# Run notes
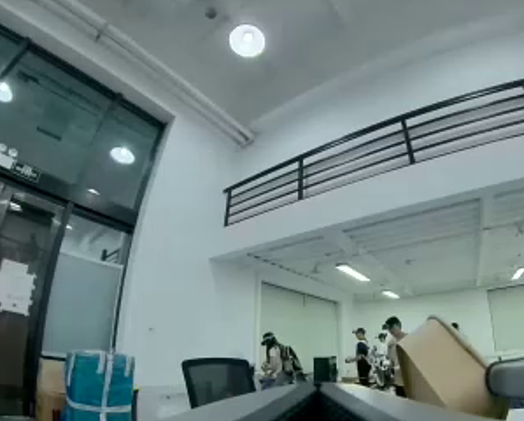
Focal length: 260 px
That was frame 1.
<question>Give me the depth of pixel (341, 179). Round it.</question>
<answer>3.2 m.</answer>
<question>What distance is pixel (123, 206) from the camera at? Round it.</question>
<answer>It's about 3.6 m away.</answer>
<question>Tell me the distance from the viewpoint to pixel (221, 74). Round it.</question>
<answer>It's about 4.5 m away.</answer>
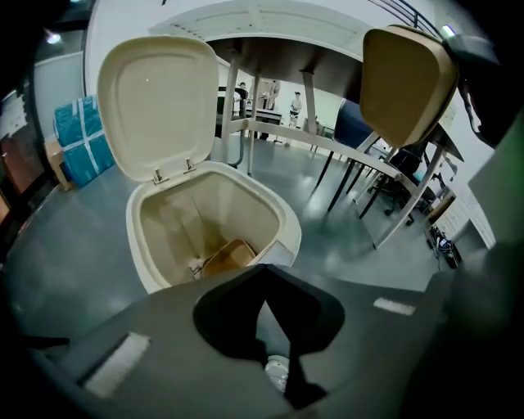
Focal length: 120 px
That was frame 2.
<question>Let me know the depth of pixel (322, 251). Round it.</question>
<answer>0.6 m.</answer>
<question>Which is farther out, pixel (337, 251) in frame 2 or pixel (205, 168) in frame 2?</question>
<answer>The farther one is pixel (337, 251) in frame 2.</answer>
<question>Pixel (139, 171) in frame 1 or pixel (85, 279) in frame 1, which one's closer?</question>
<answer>Pixel (85, 279) in frame 1, I think.</answer>
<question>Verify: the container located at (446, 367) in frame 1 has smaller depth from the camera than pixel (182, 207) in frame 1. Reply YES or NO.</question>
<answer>YES</answer>
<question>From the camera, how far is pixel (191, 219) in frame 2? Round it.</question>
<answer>That's 0.3 m.</answer>
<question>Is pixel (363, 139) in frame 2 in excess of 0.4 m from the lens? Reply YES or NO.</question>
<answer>YES</answer>
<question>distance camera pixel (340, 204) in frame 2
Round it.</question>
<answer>About 0.9 m from the camera.</answer>
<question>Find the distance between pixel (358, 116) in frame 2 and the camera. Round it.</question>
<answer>Roughly 0.7 m from the viewpoint.</answer>
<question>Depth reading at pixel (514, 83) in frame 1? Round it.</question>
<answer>About 2.1 m from the camera.</answer>
